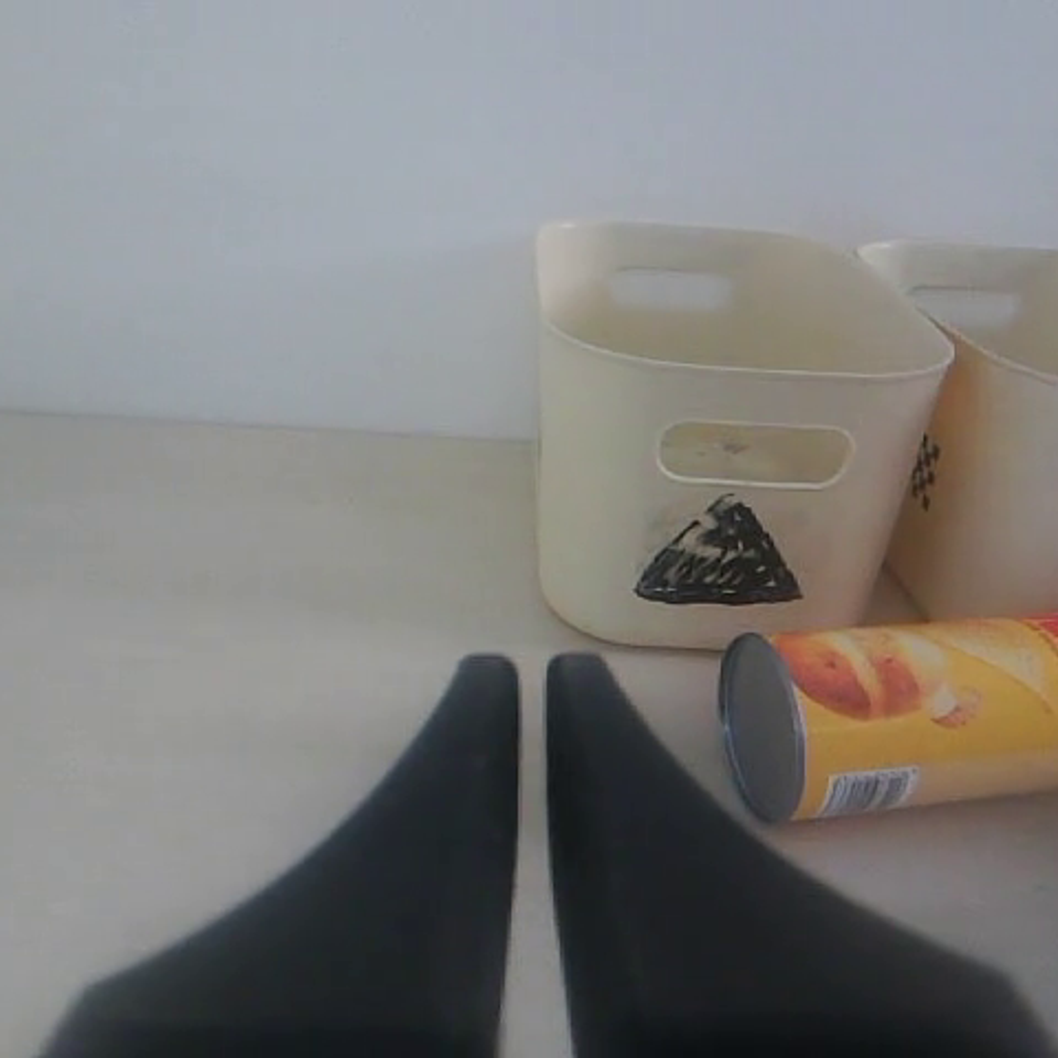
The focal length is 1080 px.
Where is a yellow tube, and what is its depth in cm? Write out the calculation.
Pixel: (984, 704)
Edge pixels: (980, 619), (995, 795)
Span in the image = sqrt((995 - 980)^2 + (795 - 619)^2) = 177 px
Real span ≈ 6.5 cm
Depth = focal length * real span / span in the image = 1080 * 6.5 / 177 = 39.7 cm
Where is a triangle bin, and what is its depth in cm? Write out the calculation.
Pixel: (719, 422)
Edge pixels: (538, 435), (920, 435)
Span in the image = 920 - 538 = 382 px
Real span ≈ 16.1 cm
Depth = focal length * real span / span in the image = 1080 * 16.1 / 382 = 45.5 cm
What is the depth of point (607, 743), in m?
0.09
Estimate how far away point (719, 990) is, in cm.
5.5
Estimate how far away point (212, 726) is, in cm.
42.6
